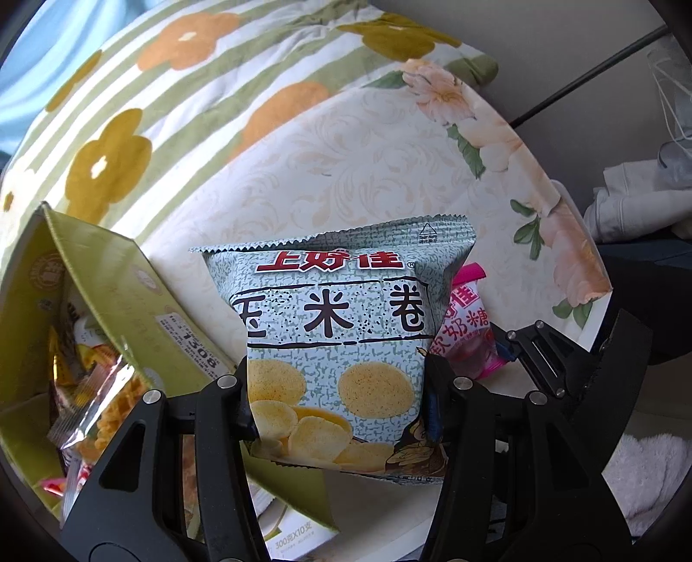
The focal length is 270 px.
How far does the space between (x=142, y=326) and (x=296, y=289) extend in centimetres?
9.3

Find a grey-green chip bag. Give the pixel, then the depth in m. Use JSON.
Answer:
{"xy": [341, 337], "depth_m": 0.083}

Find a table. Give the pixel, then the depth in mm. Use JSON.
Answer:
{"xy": [337, 159], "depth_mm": 229}

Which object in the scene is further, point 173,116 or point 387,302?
point 173,116

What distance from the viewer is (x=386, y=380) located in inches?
3.07

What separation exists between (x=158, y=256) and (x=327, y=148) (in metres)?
0.183

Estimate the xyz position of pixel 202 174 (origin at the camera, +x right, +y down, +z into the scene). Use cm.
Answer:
(-23.7, -15.1, 37.5)

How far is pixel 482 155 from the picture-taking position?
0.253 m

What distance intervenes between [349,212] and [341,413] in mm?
176

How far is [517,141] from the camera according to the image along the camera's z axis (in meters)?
0.247

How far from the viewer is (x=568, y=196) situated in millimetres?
226

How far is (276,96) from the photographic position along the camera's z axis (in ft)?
1.265

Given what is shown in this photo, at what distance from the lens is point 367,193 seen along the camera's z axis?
0.752 feet

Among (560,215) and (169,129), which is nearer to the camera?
(560,215)

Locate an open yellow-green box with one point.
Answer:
(129, 285)

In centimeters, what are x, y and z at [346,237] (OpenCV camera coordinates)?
(0.0, -1.2, 11.3)

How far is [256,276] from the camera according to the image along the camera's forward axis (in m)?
0.096

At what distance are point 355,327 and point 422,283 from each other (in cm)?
3.2

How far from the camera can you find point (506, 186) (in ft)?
0.835

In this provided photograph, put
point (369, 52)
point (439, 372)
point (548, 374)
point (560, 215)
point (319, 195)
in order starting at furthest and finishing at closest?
point (369, 52), point (560, 215), point (319, 195), point (548, 374), point (439, 372)
